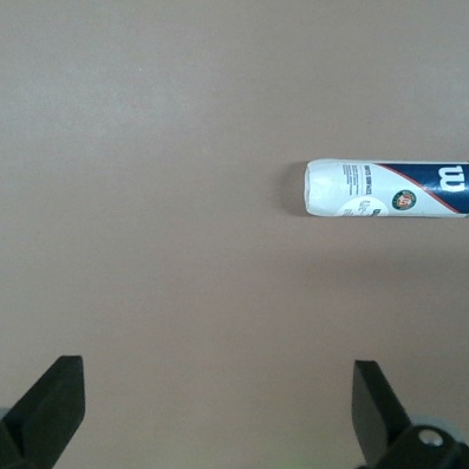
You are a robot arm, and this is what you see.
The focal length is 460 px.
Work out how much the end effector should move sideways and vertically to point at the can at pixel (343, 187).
Right: 127 millimeters, then up: 58 millimeters
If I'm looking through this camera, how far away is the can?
567 millimeters
